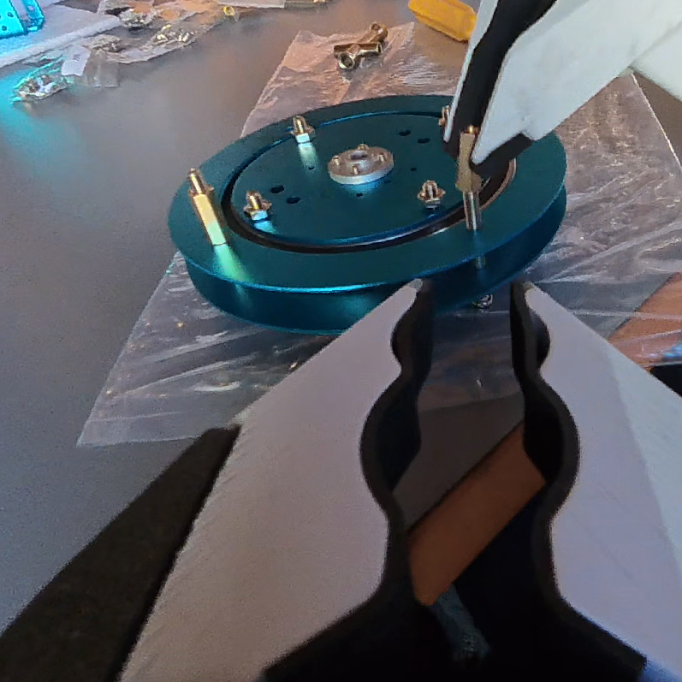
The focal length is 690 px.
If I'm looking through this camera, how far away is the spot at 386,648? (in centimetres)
7.1
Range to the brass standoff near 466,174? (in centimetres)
16.9
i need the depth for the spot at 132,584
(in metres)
0.078
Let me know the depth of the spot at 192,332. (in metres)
0.215
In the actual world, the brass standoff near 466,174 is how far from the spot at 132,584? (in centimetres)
12.5
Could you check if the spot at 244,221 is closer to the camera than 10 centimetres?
no
